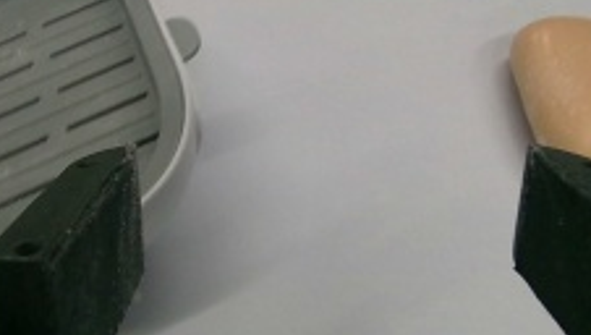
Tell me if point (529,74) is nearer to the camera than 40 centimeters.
yes
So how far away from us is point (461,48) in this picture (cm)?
Roughly 26 centimeters from the viewpoint.
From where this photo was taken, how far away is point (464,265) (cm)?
Estimated at 19 centimeters.
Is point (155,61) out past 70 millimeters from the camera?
yes
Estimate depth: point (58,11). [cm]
Depth: 19 centimeters.
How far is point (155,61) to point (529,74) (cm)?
Close to 15 centimeters.
